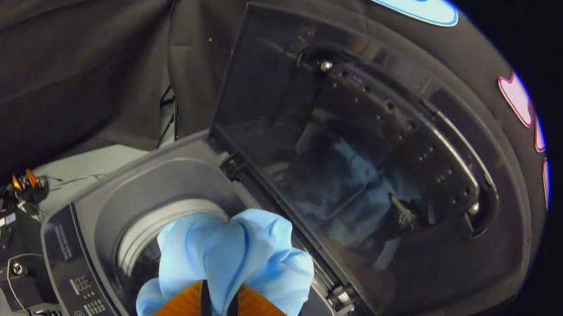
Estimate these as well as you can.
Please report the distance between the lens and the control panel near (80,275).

The camera's distance to the control panel near (80,275) comes out to 12.1 centimeters.

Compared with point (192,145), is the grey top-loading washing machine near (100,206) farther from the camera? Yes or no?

No.

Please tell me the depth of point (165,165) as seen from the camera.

Measured from the camera, point (165,165) is 27.1 centimeters away.

